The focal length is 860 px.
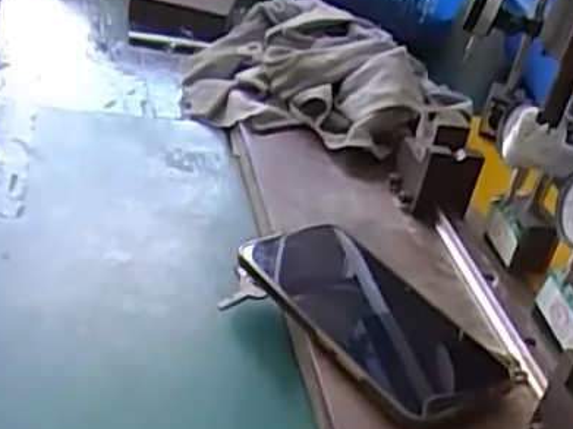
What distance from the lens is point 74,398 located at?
426 mm

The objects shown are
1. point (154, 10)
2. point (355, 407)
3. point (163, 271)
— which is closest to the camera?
point (355, 407)

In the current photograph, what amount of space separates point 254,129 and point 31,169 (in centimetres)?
16.8

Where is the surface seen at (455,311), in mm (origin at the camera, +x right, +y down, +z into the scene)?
(101, 58, 508)

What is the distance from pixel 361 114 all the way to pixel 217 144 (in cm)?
11.9

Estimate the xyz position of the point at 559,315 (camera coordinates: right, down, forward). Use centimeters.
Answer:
(15.7, 5.8, 48.8)

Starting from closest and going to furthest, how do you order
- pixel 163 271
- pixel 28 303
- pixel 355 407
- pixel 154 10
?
1. pixel 355 407
2. pixel 28 303
3. pixel 163 271
4. pixel 154 10

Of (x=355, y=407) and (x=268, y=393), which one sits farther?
(x=268, y=393)

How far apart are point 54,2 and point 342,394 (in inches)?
29.28

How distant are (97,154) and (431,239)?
24.7 centimetres

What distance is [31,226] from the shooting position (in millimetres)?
541

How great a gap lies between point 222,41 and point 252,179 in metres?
0.21

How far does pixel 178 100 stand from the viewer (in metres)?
0.72

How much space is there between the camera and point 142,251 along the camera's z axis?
0.53 meters

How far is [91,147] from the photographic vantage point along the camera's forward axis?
2.085 ft

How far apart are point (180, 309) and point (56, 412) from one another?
101mm

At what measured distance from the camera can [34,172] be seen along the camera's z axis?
603mm

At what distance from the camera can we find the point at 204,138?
0.69 m

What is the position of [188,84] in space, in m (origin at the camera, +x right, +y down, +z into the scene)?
(-0.084, -0.112, 0.740)

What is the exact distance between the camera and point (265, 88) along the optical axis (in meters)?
0.70

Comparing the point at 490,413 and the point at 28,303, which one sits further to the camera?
the point at 28,303

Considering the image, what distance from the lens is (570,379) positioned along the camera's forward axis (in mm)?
404

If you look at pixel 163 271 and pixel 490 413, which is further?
pixel 163 271
